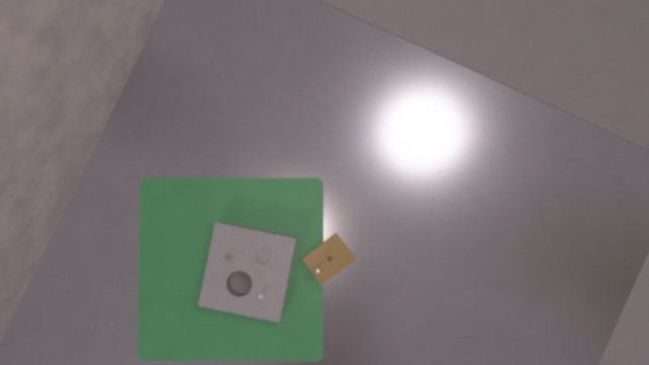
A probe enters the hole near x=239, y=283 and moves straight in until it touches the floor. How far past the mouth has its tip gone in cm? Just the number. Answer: 3
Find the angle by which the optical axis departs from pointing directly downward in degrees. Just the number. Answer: 2
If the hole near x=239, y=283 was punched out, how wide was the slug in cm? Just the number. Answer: 4
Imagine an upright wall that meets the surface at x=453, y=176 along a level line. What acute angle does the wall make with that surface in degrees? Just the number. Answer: 90
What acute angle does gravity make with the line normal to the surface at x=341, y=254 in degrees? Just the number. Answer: 0
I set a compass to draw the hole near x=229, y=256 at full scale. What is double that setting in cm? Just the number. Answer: 1
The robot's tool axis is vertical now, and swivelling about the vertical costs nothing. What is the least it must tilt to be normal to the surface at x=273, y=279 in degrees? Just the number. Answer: 0
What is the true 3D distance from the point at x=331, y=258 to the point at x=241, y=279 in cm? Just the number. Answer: 14
